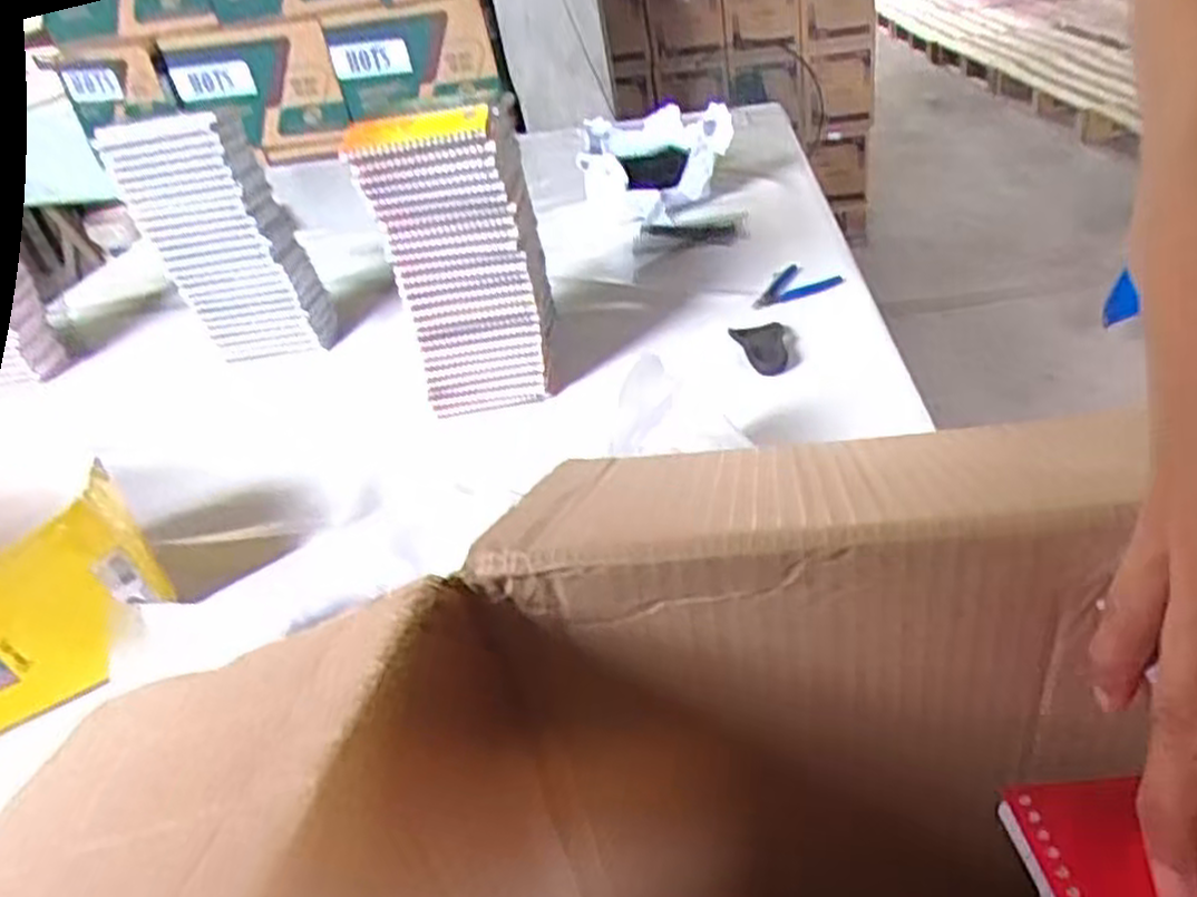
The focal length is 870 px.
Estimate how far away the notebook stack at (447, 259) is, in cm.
92.4
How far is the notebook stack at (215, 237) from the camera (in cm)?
102.7
